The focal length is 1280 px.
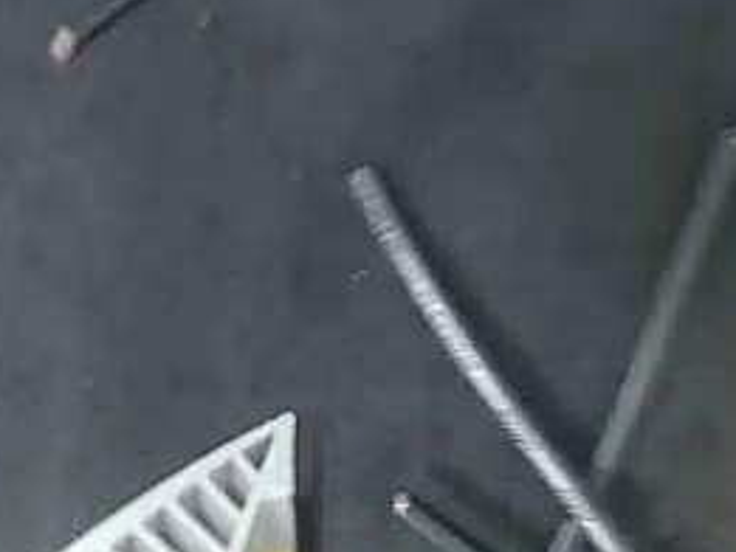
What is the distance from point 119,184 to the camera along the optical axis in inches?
8.16

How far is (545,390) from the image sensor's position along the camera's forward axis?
0.209 metres

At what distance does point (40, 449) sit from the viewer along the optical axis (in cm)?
21.4

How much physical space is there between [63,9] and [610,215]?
3.67 inches

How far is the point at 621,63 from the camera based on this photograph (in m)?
0.202

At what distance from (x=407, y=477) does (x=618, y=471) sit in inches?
1.37

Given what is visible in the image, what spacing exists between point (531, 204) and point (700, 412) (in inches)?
1.73

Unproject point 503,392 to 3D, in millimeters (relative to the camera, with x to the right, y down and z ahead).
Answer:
(22, 19, 209)

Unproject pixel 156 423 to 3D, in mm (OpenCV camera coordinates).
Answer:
(-35, 24, 213)

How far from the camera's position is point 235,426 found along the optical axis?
212 mm

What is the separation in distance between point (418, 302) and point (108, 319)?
5.1cm

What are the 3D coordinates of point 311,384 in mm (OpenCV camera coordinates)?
(-9, 18, 211)

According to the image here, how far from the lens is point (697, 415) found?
0.209 meters

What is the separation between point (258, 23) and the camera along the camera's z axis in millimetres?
203

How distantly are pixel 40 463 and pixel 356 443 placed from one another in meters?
0.053

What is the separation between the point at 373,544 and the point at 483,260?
0.051 metres

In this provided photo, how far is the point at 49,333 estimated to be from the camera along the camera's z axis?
0.693 ft

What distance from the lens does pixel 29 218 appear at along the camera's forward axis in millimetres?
209
